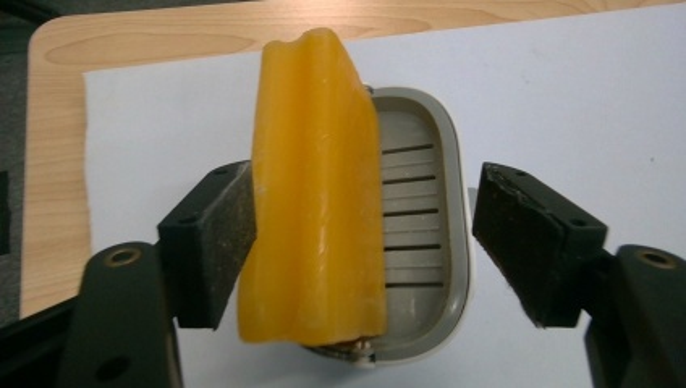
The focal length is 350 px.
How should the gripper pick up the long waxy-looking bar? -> Gently, by its two long sides
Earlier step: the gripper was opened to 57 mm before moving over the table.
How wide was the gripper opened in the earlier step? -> 57 mm
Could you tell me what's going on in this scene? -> A robot gripper with two dark jaws is open above a wooden table covered with a white sheet. Between the jaws is a ridged, yellow-orange bar, partly covering a grey dish with slots in its base.
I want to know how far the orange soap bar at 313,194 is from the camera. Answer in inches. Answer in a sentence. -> The estimated depth of the orange soap bar at 313,194 from the camera is 4.2 inches.
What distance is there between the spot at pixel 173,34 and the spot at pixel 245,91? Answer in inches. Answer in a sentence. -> Going straight from the spot at pixel 173,34 to the spot at pixel 245,91 covers 3.3 inches.
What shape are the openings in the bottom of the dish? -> Long, narrow slots
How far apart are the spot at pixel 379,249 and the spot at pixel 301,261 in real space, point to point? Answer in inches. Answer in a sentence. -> The spot at pixel 379,249 and the spot at pixel 301,261 sit about 2.2 inches from each other.
